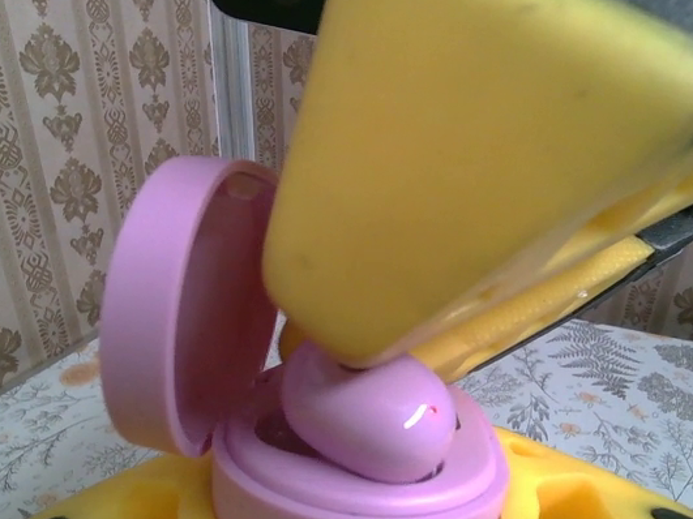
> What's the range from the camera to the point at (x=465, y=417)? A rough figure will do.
7 cm.
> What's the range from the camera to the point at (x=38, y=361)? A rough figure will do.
56 cm.
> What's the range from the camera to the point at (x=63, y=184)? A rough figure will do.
56 cm.
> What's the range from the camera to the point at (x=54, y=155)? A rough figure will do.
54 cm.
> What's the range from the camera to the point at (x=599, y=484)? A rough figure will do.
7 cm.
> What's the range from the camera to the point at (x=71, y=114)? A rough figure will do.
56 cm.
